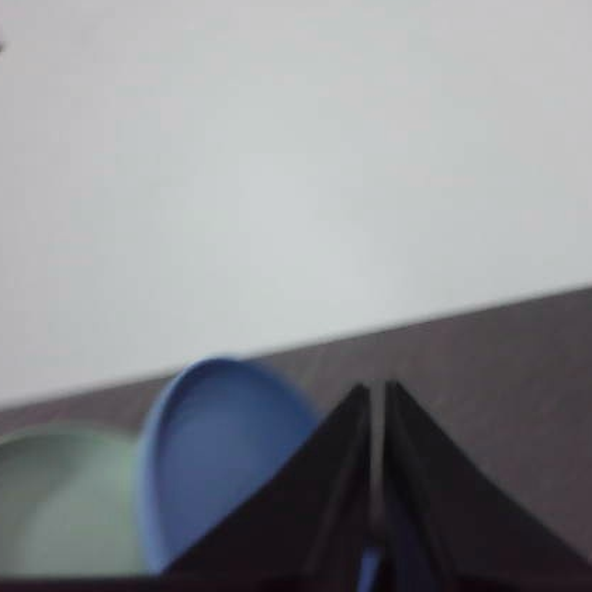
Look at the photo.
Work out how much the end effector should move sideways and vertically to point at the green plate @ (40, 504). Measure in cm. Left by 22.9 centimeters, down by 24.7 centimeters.
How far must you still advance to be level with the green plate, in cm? 24.1 centimeters.
